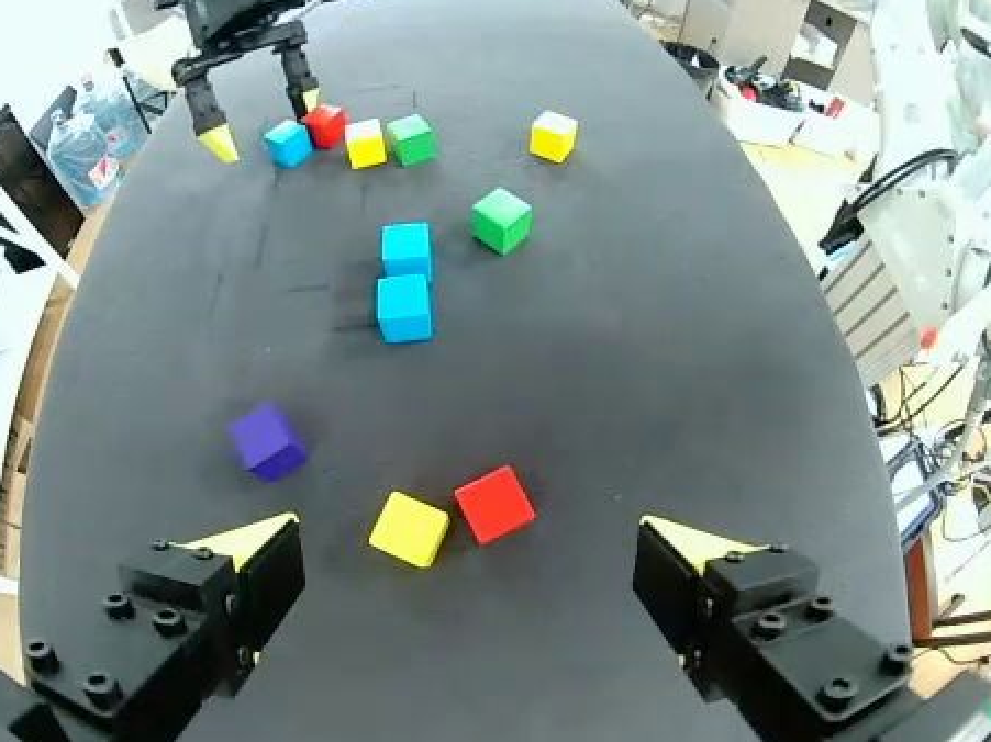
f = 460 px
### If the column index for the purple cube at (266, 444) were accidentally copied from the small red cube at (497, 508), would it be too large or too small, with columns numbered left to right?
too large

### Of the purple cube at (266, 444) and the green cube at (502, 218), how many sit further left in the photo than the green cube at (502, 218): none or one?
one

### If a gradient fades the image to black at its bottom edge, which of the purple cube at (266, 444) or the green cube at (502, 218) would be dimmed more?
the purple cube

